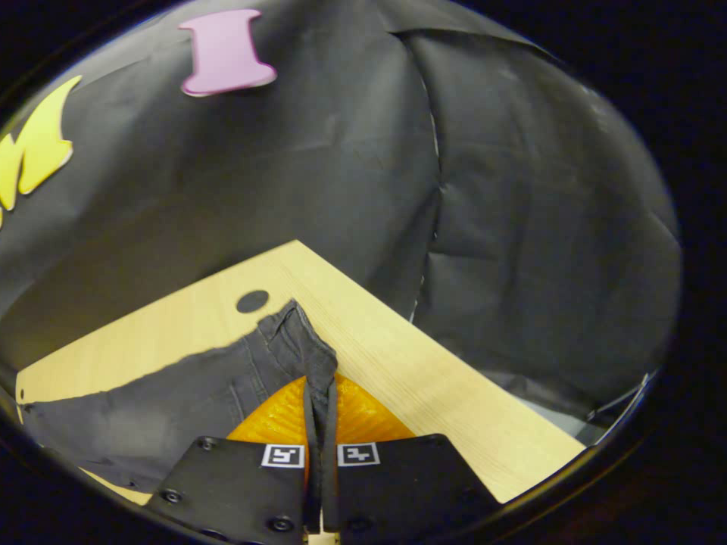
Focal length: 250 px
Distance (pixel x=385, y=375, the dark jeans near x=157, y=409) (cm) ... 23.7
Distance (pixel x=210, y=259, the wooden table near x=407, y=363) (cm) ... 39.1
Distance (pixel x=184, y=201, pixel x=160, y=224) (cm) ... 5.9
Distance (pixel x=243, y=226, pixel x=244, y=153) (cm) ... 15.4
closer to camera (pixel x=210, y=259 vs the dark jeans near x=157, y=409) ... dark jeans near x=157, y=409
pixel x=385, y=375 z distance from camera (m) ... 0.188
